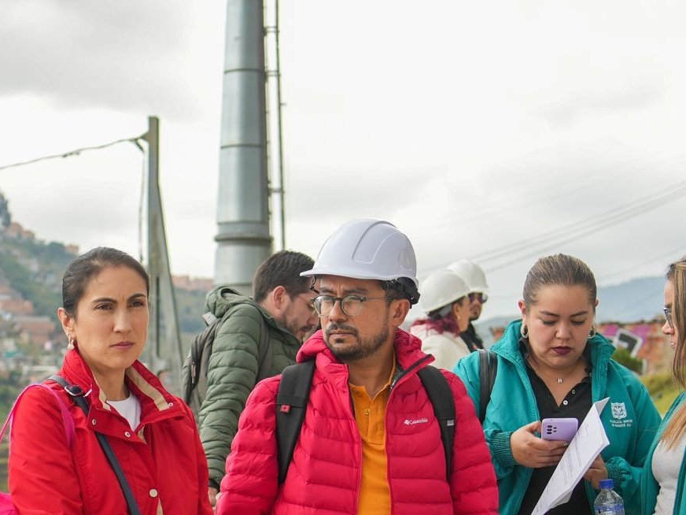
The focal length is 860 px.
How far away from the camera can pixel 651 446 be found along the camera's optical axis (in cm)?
333

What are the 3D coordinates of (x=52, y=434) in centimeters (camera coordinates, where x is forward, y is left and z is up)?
(259, 87, -53)

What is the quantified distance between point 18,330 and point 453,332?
7594 millimetres

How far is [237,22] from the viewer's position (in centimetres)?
745

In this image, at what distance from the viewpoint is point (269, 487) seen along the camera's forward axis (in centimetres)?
282

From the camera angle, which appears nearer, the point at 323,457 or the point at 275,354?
the point at 323,457

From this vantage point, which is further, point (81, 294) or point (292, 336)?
point (292, 336)

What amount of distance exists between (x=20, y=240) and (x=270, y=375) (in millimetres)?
9185

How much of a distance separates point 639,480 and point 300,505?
5.00 feet

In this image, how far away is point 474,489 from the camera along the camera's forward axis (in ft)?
9.59

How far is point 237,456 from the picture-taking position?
282cm

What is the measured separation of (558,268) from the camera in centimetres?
362

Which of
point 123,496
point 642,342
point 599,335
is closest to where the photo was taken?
point 123,496

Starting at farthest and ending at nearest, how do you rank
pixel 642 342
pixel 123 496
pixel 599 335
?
pixel 642 342, pixel 599 335, pixel 123 496

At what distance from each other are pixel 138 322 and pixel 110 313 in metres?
0.10

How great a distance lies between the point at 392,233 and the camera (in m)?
3.07

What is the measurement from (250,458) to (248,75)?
5.16 m

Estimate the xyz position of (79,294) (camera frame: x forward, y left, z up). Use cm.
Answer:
(289, 88, -12)

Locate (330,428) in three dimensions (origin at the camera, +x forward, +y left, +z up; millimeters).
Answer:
(2812, 40, -561)

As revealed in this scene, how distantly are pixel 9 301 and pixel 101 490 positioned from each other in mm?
9683

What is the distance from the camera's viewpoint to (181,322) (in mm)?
9716

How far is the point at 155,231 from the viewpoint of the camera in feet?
31.0

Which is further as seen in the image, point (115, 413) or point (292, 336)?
point (292, 336)
